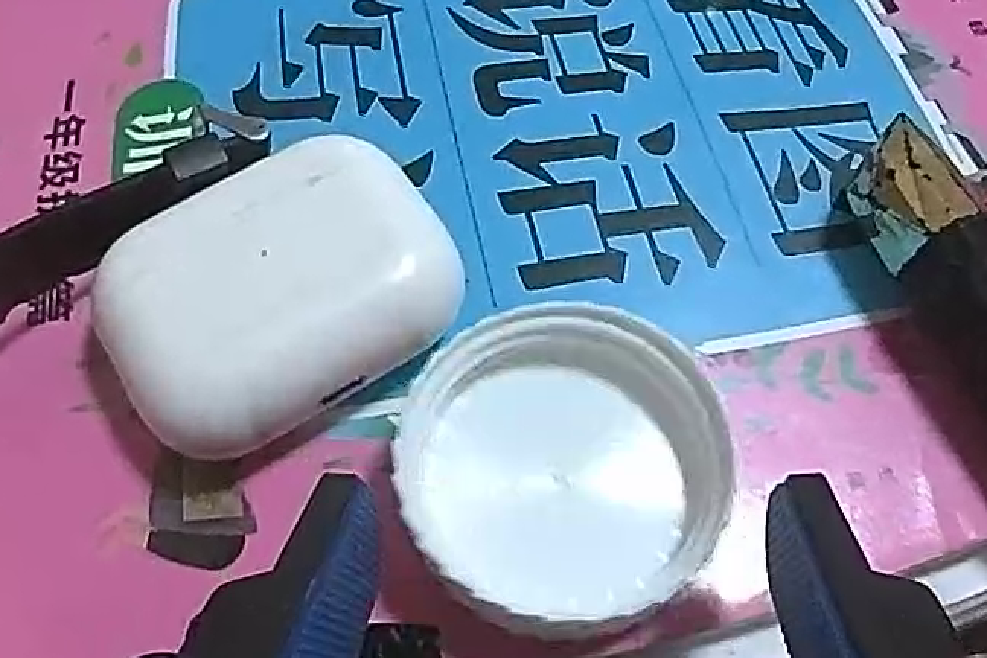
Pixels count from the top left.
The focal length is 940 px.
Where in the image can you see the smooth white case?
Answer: (279,306)
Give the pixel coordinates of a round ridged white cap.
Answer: (564,469)
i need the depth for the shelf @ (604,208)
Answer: Not visible.
